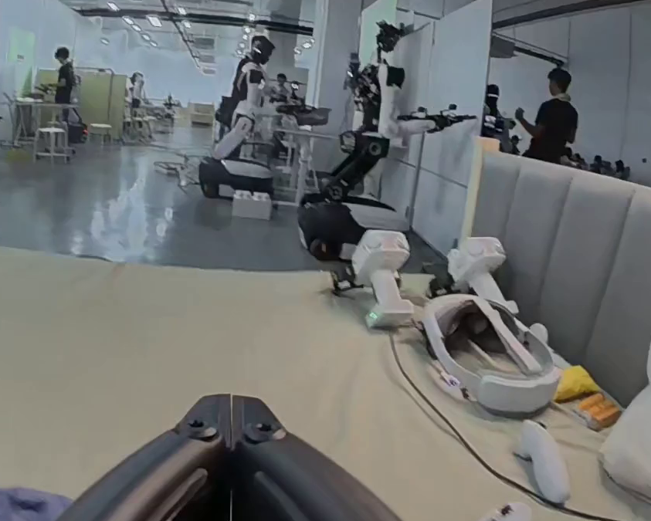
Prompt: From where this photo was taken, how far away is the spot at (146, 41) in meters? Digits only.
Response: 5.93

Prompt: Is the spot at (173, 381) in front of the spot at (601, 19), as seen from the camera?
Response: yep

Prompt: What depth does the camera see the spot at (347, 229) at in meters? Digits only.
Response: 2.64

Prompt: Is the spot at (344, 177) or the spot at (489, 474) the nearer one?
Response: spot at (489, 474)

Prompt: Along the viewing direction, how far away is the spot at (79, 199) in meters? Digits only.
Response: 3.29

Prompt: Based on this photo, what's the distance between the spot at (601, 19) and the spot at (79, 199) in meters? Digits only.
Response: 8.15

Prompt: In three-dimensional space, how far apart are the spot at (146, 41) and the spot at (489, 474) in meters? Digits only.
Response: 7.24

